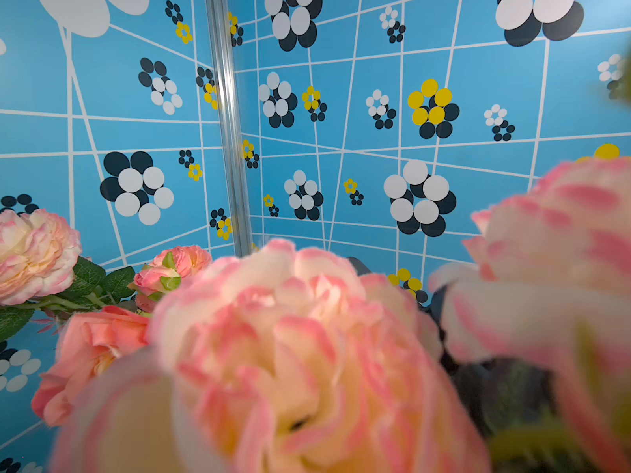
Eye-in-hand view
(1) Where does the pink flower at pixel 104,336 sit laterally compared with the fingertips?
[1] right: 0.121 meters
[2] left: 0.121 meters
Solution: [2] left: 0.121 meters
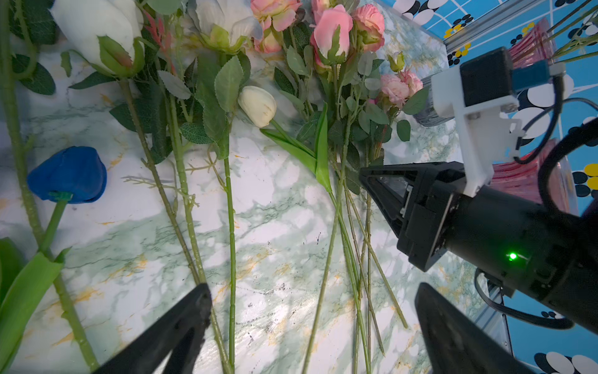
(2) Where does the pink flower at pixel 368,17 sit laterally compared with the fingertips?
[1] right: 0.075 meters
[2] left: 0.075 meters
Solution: [1] right: 0.075 meters
